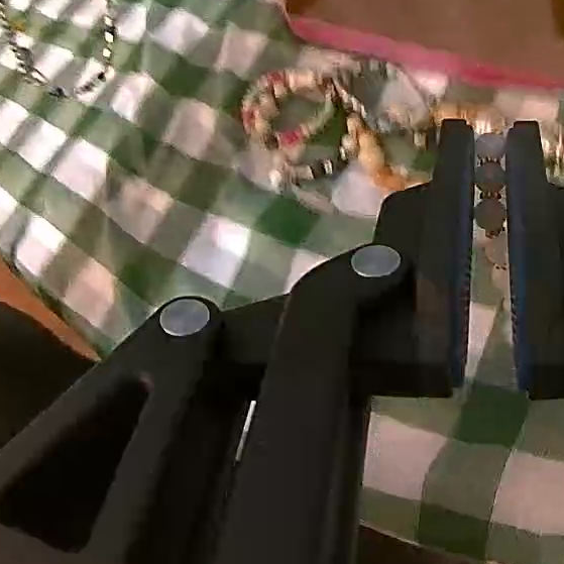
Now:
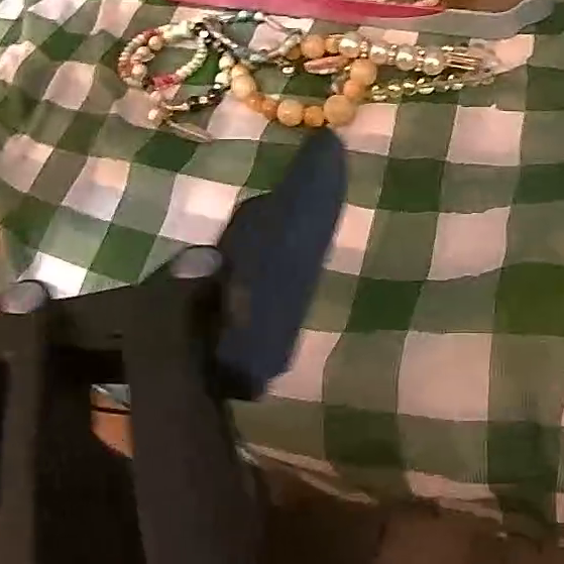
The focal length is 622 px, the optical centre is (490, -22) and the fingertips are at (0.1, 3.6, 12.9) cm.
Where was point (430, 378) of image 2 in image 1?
[526, 496]
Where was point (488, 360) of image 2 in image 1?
out of view
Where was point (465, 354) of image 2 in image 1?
out of view
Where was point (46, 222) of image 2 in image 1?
[164, 279]
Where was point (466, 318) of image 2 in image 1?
out of view
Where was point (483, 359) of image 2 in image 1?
out of view
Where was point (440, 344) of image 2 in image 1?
[543, 468]
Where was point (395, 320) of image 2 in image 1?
[503, 435]
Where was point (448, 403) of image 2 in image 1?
[538, 519]
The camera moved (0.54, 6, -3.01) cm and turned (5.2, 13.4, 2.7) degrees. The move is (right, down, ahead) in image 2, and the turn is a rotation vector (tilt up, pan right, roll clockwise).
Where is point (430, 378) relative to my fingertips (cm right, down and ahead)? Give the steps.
In image 1: (526, 496)
Lens distortion: too large to triangulate
Depth by eye ≈ 16.9 cm
Right of the camera ≈ -1.9 cm
Down from the camera ≈ 12.9 cm
From the fingertips = (right, down, depth) - fingertips = (-1.9, 12.9, 16.9) - (0.1, 3.6, 12.9) = (-2.0, 9.3, 4.0) cm
If I closed now, would that point be between the fingertips? no
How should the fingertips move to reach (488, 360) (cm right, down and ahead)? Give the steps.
In image 1: out of view, so can't triangulate
Depth by eye ≈ 17.3 cm
Right of the camera ≈ 0.0 cm
Down from the camera ≈ 12.3 cm
From the fingertips = (right, down, depth) - fingertips = (0.0, 12.3, 17.3) - (0.1, 3.6, 12.9) = (-0.1, 8.7, 4.4) cm
If I closed now, would that point be between the fingertips? no
